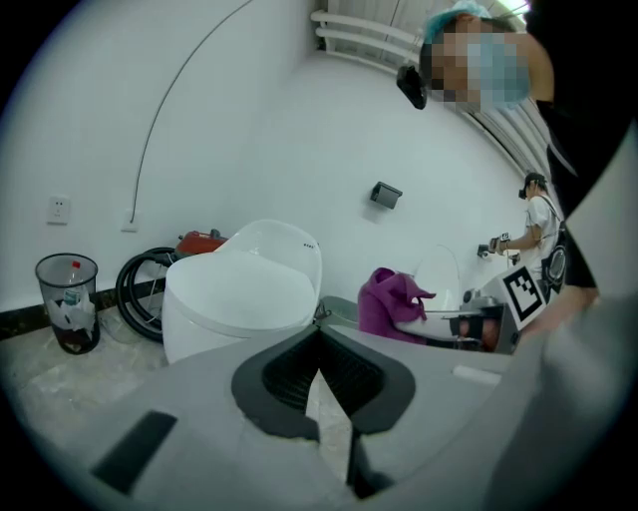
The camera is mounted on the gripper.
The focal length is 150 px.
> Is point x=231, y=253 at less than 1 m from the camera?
Yes
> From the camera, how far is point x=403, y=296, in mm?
Around 158 mm
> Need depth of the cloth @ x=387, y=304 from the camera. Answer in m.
Around 0.164 m
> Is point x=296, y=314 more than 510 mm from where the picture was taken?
No
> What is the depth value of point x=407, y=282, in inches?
Around 6.1 in
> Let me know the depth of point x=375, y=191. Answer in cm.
Around 94.3 cm
